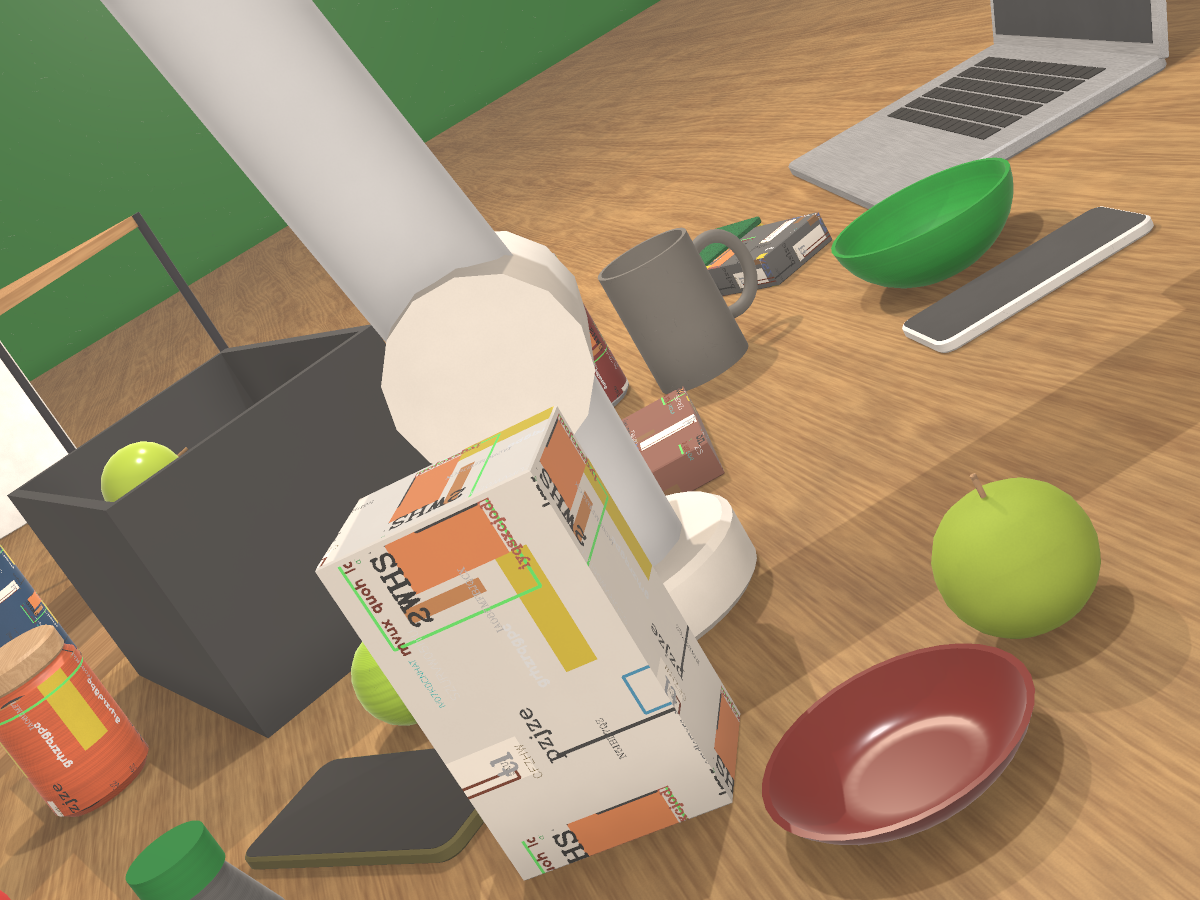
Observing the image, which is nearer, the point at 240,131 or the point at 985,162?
the point at 240,131

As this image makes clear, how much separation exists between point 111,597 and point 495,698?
54.4cm

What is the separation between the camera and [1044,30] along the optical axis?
140.7 centimetres

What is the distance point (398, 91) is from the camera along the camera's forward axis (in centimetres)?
404.5

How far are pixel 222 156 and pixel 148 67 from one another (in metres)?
0.28

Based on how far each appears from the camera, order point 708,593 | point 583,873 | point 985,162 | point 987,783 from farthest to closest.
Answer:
point 985,162 → point 708,593 → point 583,873 → point 987,783

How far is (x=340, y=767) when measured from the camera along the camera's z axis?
0.83 meters

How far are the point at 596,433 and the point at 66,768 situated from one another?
1.467 feet

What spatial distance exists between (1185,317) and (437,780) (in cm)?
44.3

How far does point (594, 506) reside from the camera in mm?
624

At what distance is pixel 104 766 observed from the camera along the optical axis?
98.9cm

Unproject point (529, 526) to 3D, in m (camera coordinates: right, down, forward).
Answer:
(-0.026, 0.029, 0.586)

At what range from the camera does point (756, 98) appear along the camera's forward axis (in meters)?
2.05

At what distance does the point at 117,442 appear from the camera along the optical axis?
1.19 meters

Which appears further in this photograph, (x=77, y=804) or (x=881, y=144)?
(x=881, y=144)

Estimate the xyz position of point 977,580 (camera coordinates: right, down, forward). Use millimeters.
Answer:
(143, 49, 593)

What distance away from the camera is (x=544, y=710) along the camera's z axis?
0.62m
